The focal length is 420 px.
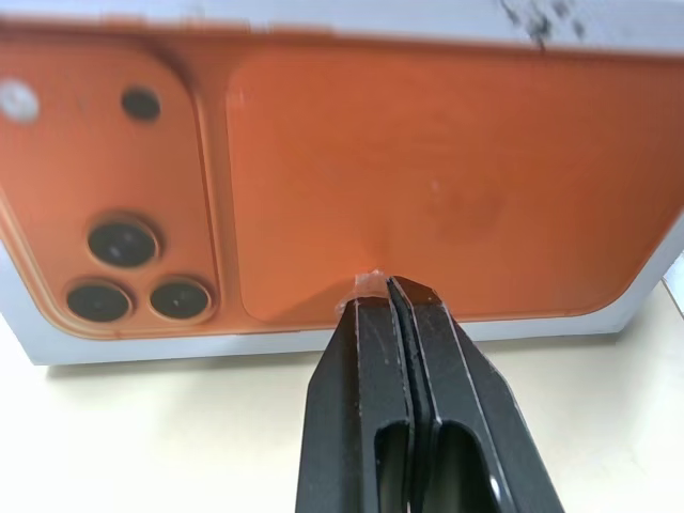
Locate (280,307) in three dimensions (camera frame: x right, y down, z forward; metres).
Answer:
(-0.016, 0.014, 0.119)

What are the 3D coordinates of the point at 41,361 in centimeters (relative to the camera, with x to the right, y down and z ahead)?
(-9.1, 3.2, 12.8)

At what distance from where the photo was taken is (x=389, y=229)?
102 millimetres

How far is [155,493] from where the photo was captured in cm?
11.6

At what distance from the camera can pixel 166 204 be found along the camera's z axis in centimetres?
9.7

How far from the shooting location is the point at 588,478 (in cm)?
13.4

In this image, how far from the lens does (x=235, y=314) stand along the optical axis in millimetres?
122

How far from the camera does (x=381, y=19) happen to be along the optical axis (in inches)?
3.03

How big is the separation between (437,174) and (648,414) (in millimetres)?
130

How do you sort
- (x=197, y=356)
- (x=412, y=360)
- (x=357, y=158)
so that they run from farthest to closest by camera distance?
(x=197, y=356) → (x=357, y=158) → (x=412, y=360)

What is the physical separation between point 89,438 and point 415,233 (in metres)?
0.110

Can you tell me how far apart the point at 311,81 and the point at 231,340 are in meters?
0.081

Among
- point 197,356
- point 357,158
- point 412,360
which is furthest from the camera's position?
point 197,356

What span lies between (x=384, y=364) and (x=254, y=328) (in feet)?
0.230

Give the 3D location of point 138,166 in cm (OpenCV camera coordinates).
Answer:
(-4.3, -2.0, 9.0)

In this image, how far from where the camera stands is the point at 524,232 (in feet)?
0.363

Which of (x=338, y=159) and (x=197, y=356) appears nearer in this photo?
(x=338, y=159)

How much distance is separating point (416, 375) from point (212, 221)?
6.2 cm

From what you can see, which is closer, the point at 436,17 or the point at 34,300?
the point at 436,17

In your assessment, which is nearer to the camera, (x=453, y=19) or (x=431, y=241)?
(x=453, y=19)

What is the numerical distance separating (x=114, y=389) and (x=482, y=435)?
11.8cm

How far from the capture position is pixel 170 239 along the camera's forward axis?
4.07 inches

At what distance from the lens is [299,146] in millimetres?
90
